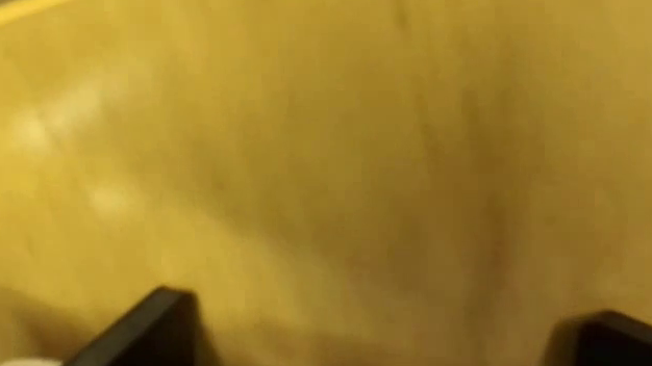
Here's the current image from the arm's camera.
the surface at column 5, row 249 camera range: 5.4 in.
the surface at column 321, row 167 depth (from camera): 5.1 in.
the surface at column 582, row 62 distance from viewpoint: 4.7 in.
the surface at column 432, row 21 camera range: 4.6 in.
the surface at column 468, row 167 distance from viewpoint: 5.0 in.
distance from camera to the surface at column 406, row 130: 4.9 in.
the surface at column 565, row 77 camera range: 4.7 in.
